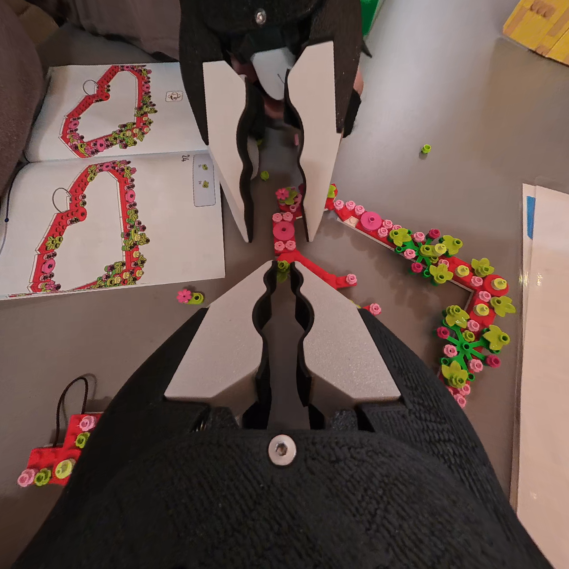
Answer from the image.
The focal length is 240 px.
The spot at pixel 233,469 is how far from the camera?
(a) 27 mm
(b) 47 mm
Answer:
b
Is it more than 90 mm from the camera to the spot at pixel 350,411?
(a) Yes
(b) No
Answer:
b
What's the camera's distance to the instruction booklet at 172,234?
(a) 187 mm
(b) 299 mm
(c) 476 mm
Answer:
a
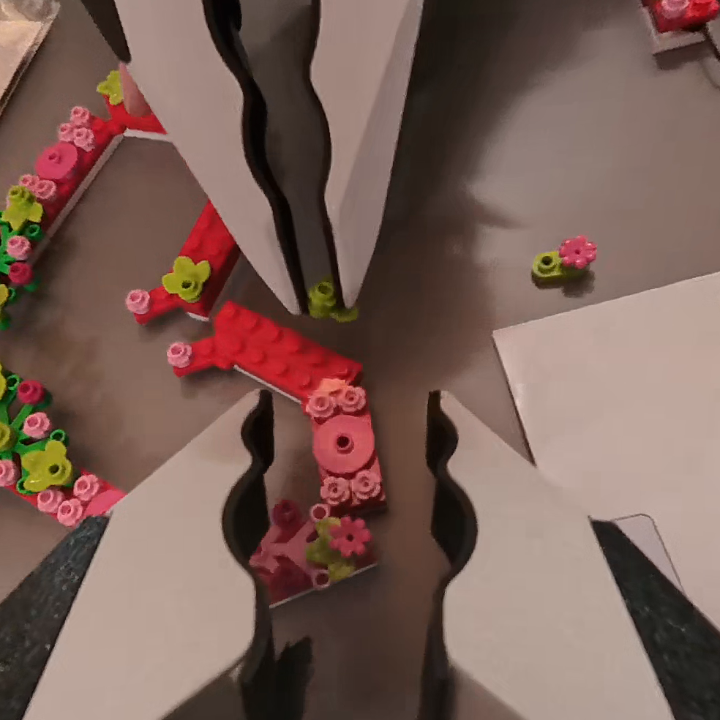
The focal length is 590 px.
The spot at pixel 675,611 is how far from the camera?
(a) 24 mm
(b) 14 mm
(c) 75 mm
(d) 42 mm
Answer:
c
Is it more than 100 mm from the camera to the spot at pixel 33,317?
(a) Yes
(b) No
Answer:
a
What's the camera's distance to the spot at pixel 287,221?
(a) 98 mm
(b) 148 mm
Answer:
b
